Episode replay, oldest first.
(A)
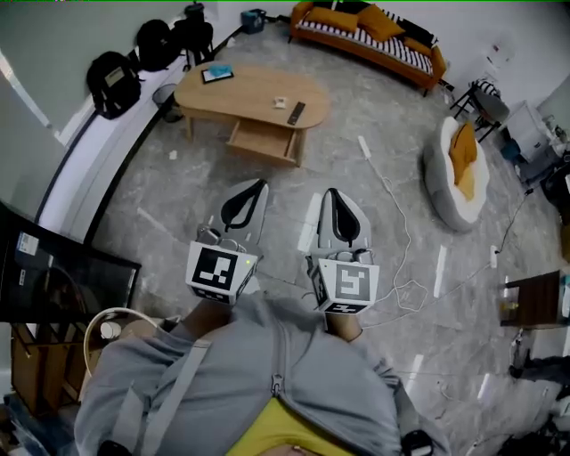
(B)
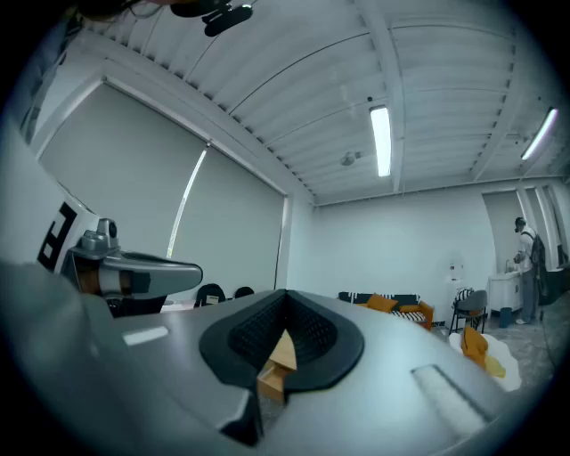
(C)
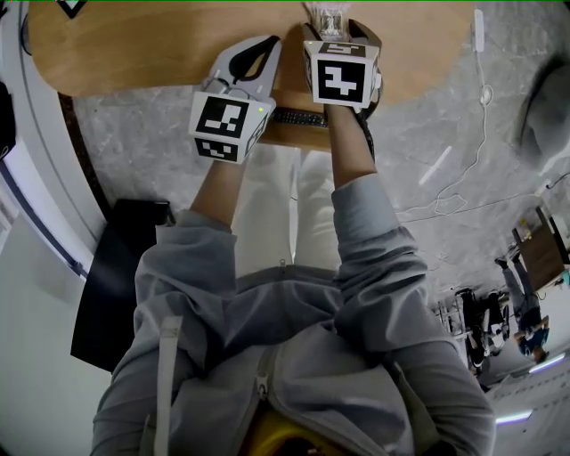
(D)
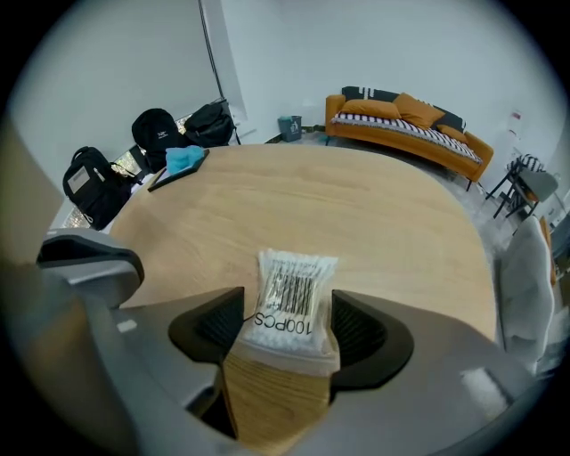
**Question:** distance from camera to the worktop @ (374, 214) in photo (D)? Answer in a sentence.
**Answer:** The worktop @ (374, 214) in photo (D) is at a depth of 0.16 m.

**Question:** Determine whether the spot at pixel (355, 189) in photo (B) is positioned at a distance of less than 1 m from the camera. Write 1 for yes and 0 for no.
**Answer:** 0

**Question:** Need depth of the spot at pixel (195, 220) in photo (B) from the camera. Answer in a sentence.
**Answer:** Relative to the camera, the spot at pixel (195, 220) in photo (B) sits at a depth of 1.36 m.

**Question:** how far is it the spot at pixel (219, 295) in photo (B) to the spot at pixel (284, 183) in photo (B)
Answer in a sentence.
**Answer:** Between the spot at pixel (219, 295) in photo (B) and the spot at pixel (284, 183) in photo (B), the distance is 2.04 m.

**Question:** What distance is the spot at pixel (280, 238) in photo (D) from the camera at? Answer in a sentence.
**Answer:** From the look of it, the spot at pixel (280, 238) in photo (D) is 0.16 m from the camera.

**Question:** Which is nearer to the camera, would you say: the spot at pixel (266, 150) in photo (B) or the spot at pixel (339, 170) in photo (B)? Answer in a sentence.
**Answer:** Of the spot at pixel (266, 150) in photo (B) and the spot at pixel (339, 170) in photo (B), the shallower in depth is the spot at pixel (266, 150) in photo (B).

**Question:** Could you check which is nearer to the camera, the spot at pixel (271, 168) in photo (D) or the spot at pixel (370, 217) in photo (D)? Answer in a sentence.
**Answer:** From the camera's viewpoint, the closer of the spot at pixel (271, 168) in photo (D) and the spot at pixel (370, 217) in photo (D) is the spot at pixel (370, 217) in photo (D).

